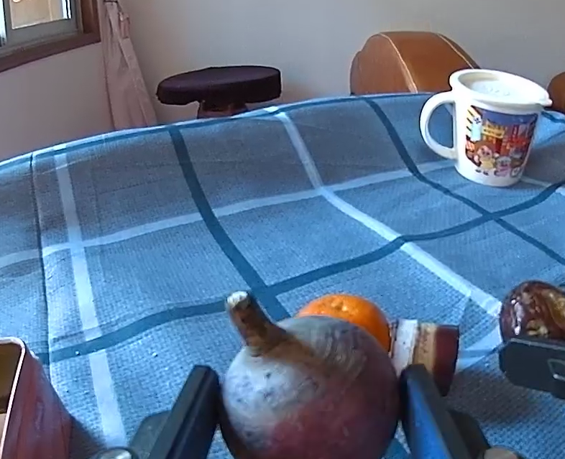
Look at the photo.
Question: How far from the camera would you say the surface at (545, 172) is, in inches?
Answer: approx. 15.5 in

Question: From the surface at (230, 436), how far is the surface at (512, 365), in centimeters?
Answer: approx. 9.7 cm

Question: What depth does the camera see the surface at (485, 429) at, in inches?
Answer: approx. 6.4 in

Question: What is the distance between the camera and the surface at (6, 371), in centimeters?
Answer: approx. 16.5 cm

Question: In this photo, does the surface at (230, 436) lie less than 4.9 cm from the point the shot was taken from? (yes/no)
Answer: no

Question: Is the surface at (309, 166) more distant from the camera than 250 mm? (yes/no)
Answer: yes

